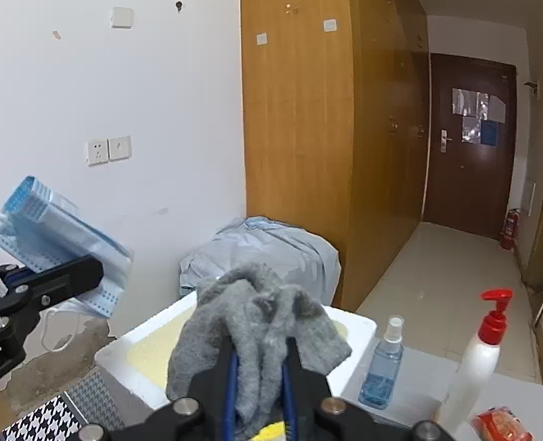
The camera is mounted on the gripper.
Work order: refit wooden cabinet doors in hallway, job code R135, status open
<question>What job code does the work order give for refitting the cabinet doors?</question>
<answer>The job code is R135.</answer>
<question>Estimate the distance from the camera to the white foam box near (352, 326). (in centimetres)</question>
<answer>25.0 cm</answer>
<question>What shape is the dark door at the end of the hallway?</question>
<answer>A tall rectangle</answer>
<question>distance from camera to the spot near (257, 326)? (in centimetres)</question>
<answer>11.2 cm</answer>
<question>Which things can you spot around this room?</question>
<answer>There is a grey cloth, a white foam box, a blue face mask, a clear spray bottle, a white pump bottle with a red top, a red packet, a wooden cabinet, a door and a fire extinguisher.</answer>
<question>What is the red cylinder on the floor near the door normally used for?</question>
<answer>Putting out fires</answer>
